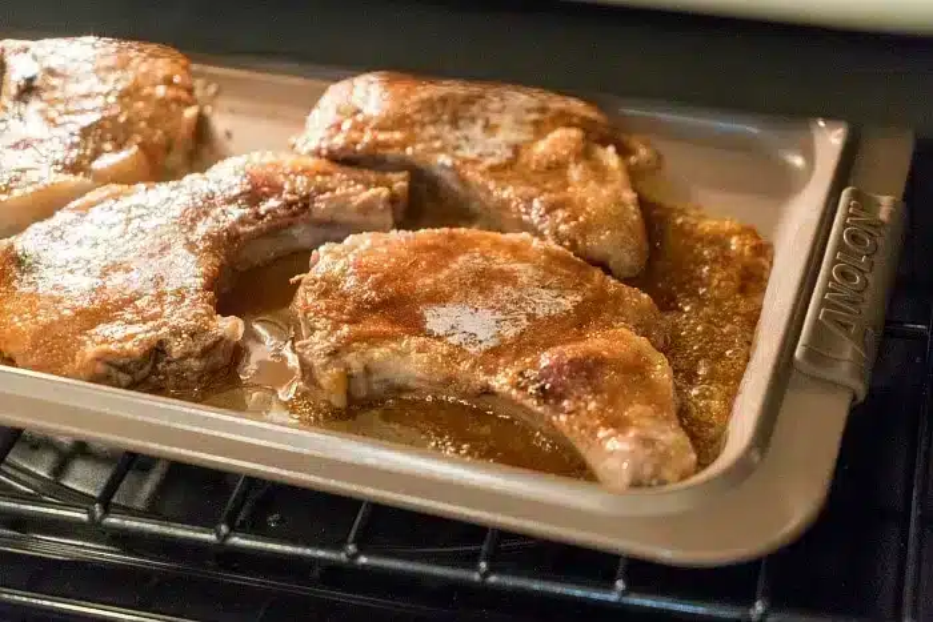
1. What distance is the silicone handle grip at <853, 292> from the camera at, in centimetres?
64.7 cm
